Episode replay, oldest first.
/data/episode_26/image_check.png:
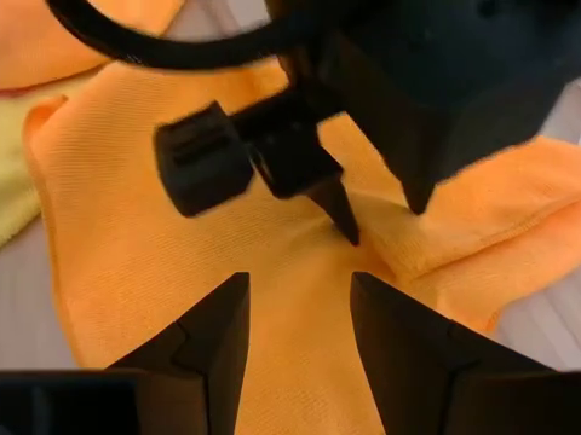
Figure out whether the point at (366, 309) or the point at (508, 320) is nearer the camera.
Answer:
The point at (366, 309).
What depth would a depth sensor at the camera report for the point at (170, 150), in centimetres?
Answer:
Approx. 14.4 cm.
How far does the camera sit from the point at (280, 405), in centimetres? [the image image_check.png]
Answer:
Approx. 18.5 cm.
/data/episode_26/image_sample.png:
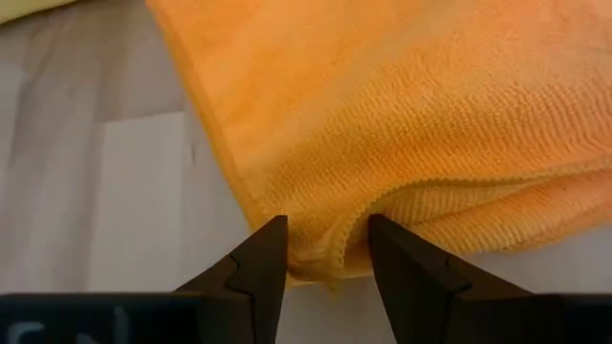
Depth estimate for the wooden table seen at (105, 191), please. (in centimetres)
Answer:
Approx. 13.5 cm.
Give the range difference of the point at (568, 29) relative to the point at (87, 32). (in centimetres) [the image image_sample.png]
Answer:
Approx. -5.0 cm.
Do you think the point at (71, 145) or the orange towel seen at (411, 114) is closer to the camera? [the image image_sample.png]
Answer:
The orange towel seen at (411, 114).
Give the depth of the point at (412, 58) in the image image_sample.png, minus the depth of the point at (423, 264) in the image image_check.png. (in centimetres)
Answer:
-10.8 cm.
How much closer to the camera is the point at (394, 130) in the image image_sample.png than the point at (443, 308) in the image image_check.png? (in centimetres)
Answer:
11.5 cm.
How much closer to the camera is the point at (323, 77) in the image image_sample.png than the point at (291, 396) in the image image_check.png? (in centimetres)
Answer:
6.8 cm.
